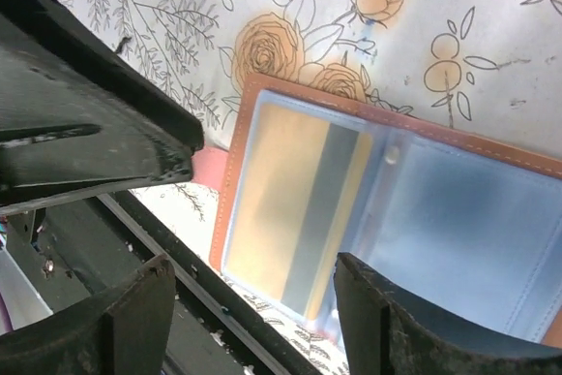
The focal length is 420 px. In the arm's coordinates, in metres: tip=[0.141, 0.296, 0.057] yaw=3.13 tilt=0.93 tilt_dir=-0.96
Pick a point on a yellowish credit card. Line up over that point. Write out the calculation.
Yellowish credit card: at (297, 206)
Spot straight below the gripper: (313, 240)
Offset right in the picture ≈ -0.008 m
Offset up in the picture ≈ 0.014 m
Picture right, in the arm's axes = (cos(yaw), sin(yaw)) = (cos(3.13), sin(3.13)) = (-1.000, 0.012)
Picture up, in the arm's axes = (-sin(yaw), cos(yaw)) = (-0.012, -1.000)
Move = offset right × picture right + offset up × picture up = -0.008 × (-1.000, 0.012) + 0.014 × (-0.012, -1.000) = (0.008, -0.014) m
Goal = tip + move = (0.141, 0.296) + (0.008, -0.014) = (0.149, 0.282) m
Length of the move = √(0.008² + (-0.014)²) = 0.016 m
Lined up to begin with (within 0.02 m)? 0.016 < 0.02, so yes
